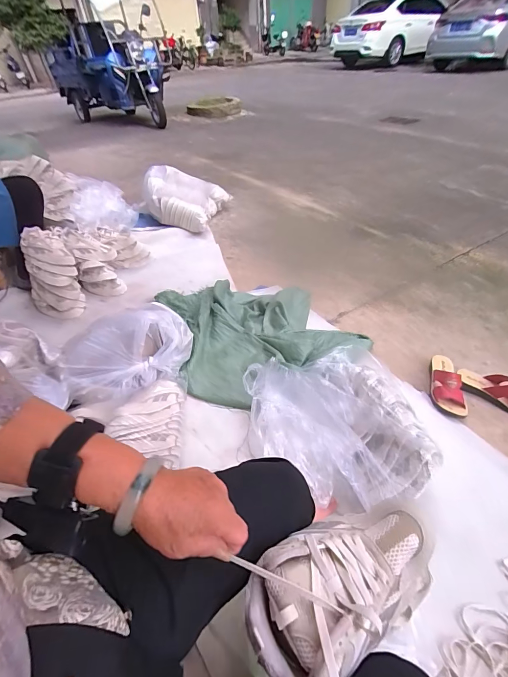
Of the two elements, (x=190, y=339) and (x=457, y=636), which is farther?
(x=190, y=339)

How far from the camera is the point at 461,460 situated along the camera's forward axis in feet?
2.802

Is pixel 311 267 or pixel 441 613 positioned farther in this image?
pixel 311 267

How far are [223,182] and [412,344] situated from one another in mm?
2086

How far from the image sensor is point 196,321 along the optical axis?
3.964 ft

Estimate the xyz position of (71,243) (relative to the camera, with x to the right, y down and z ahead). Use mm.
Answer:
(-741, -385, 1343)

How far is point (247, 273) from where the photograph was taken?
151.8cm

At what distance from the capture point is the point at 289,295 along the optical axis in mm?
1289

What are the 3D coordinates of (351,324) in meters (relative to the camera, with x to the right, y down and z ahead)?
(0.370, -0.053, 1.256)

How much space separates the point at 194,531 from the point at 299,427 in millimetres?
474

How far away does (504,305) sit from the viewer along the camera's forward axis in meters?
1.395

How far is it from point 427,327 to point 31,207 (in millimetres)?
1691

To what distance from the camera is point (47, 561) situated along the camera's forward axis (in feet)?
0.902

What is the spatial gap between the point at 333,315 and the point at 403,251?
28.65 inches

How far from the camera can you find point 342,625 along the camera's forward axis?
0.944 ft

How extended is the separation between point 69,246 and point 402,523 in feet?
4.789

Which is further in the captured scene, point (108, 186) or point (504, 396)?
point (108, 186)

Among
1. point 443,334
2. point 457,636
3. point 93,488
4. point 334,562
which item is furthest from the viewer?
point 443,334

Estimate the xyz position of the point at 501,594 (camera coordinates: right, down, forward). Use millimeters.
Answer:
(478, 494, 638)

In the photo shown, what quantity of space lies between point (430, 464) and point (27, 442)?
27.69 inches

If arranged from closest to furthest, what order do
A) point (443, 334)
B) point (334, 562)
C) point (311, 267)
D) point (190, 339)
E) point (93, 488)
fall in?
point (93, 488), point (334, 562), point (190, 339), point (443, 334), point (311, 267)

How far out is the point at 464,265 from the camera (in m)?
1.625

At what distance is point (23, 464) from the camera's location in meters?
0.256
